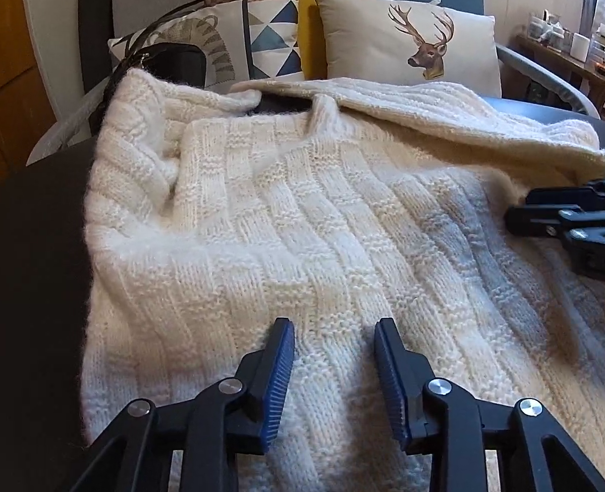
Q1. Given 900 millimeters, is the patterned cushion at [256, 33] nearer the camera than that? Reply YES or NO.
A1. YES.

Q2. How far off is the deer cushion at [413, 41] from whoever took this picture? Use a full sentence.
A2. Along the camera's viewing axis, the deer cushion at [413, 41] is 607 millimeters out.

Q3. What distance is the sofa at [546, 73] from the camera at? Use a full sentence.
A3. In camera coordinates, the sofa at [546, 73] has a depth of 530 millimeters.

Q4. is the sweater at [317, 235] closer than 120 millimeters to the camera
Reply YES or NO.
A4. NO.

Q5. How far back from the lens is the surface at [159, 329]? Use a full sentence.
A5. The depth of the surface at [159, 329] is 120 millimeters.

